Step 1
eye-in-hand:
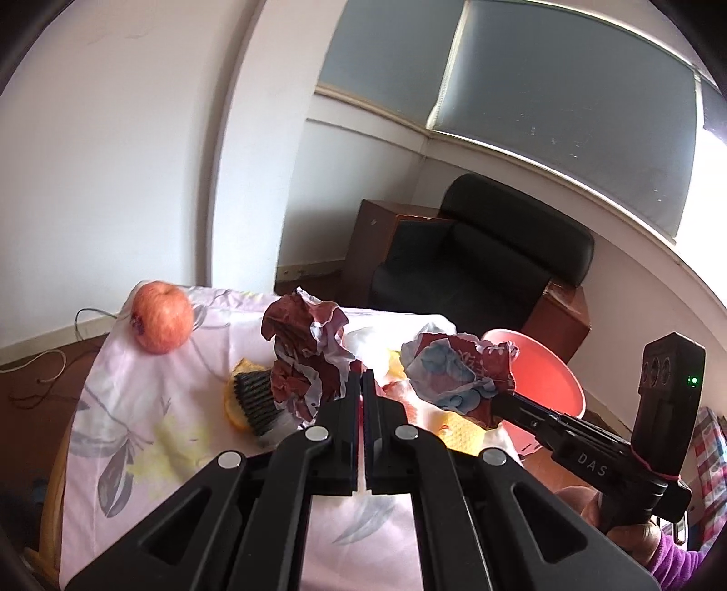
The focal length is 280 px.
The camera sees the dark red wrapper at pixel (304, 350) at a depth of 15.1 cm.
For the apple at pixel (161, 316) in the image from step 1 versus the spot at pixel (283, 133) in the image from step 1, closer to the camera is the apple at pixel (161, 316) in the image from step 1.
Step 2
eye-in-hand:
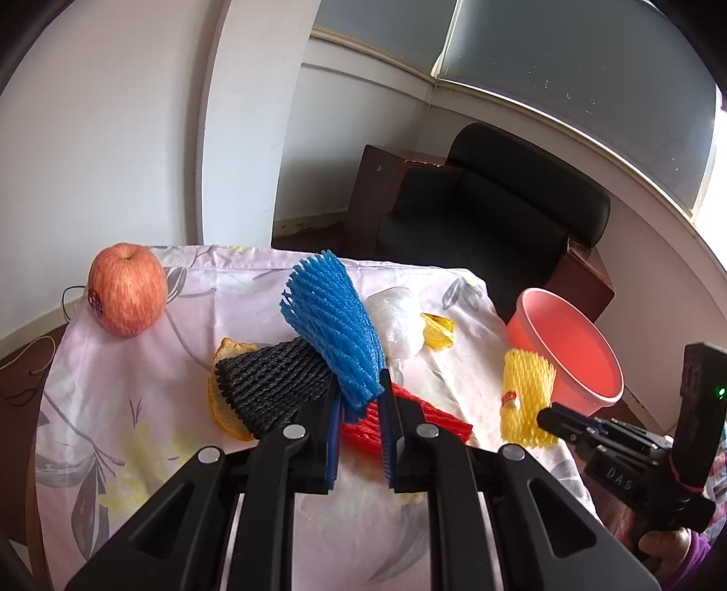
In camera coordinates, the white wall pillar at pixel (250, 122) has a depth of 64.1 cm.
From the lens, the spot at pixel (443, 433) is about 7.5 cm away.
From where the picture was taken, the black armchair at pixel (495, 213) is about 104.1 cm away.
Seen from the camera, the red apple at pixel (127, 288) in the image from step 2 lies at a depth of 16.3 cm.
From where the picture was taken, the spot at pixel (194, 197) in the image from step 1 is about 78.4 cm away.
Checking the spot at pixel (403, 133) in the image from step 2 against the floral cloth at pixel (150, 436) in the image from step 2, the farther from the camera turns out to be the spot at pixel (403, 133) in the image from step 2.
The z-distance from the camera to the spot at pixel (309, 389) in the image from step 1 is 15.2 cm.
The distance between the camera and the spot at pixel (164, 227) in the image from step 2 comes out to 75.2 cm.
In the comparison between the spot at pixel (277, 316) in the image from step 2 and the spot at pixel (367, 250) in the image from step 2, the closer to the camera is the spot at pixel (277, 316) in the image from step 2.
